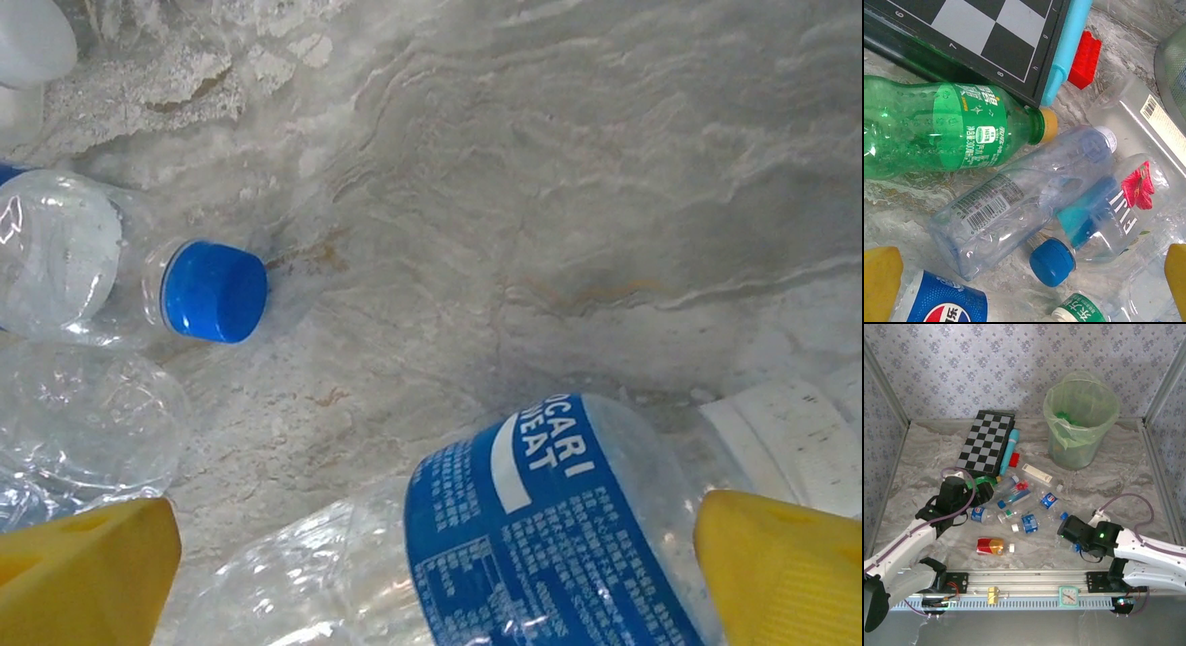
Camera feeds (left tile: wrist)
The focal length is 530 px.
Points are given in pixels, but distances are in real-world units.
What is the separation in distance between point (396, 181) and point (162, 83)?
0.105 m

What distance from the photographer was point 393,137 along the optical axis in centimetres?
17.0

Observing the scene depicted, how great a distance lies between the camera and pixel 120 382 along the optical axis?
18.7 centimetres

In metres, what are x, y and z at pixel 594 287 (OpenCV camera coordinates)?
(0.047, -0.010, 0.152)

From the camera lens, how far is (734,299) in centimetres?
14.1

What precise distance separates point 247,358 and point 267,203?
55 mm

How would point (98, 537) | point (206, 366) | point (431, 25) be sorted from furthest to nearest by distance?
point (206, 366) > point (431, 25) > point (98, 537)

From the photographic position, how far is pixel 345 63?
175 mm

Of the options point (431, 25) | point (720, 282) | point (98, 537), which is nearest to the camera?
point (98, 537)

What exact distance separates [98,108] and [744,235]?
0.766ft

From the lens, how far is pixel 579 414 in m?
0.114

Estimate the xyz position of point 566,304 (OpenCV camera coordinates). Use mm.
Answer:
(39, -6, 154)

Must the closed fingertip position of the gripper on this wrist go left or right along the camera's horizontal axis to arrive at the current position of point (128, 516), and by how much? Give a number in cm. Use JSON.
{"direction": "left", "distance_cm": 4.9}

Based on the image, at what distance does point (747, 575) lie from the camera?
3.14 inches

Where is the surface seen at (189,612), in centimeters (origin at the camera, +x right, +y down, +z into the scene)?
(-9.0, 10.7, 19.3)

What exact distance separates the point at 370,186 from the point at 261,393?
80mm

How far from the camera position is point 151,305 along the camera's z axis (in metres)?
0.157

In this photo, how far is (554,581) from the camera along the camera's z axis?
9.5cm

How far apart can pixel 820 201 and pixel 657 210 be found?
0.040m

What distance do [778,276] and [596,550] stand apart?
93mm

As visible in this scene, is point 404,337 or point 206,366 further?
point 206,366

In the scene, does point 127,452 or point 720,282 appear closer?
point 720,282

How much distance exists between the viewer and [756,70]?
14.0cm

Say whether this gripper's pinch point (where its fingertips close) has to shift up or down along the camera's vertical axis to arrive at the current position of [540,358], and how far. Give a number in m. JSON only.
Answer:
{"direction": "up", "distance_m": 0.025}

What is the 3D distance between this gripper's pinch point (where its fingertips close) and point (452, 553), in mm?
14

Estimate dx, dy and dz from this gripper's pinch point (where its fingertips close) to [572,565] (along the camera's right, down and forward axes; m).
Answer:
(0.024, 0.009, 0.002)

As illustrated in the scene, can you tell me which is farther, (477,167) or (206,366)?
(206,366)
